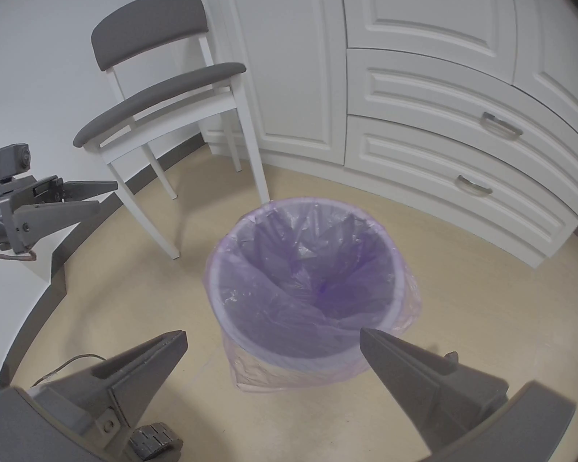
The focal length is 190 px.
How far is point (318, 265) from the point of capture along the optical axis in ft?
0.990

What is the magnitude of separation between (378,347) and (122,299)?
2.317 ft

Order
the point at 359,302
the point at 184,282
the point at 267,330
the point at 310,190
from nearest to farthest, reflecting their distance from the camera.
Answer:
the point at 267,330
the point at 359,302
the point at 184,282
the point at 310,190

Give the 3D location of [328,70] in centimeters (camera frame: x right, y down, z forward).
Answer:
(11.7, -43.8, 42.1)

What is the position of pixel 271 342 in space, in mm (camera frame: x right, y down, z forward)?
(-16, 110, 169)

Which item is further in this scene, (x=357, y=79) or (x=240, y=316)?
(x=357, y=79)

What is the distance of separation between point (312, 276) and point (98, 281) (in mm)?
796

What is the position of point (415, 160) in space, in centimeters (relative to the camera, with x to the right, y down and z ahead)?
(36.2, -20.1, 46.8)

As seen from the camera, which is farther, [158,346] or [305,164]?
[305,164]

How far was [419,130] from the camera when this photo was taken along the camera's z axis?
0.408 m

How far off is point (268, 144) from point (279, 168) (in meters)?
0.120

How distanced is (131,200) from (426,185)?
805 mm

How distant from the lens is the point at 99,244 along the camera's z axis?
0.626 metres

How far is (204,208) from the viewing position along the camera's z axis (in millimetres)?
693

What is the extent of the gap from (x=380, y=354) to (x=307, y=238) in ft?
0.734

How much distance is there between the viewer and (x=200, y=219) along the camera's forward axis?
65.1 cm

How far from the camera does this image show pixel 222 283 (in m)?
0.209

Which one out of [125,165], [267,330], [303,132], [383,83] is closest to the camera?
[267,330]

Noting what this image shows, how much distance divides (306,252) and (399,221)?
419mm

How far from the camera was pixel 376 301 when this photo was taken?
0.192 m

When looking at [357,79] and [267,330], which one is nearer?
[267,330]

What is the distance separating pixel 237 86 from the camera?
0.322 meters

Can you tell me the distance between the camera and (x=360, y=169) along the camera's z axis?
1.972 ft
